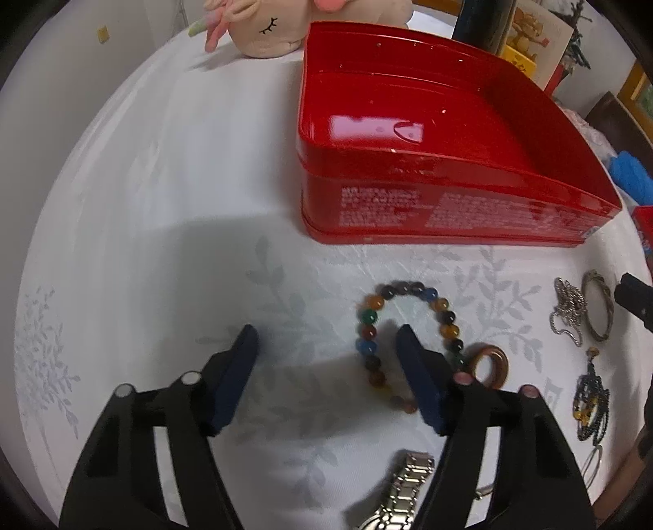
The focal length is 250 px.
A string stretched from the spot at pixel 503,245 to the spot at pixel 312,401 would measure 0.153 m.
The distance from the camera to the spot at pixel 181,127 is 0.182 m.
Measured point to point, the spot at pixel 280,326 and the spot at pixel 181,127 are 0.210 m apart.
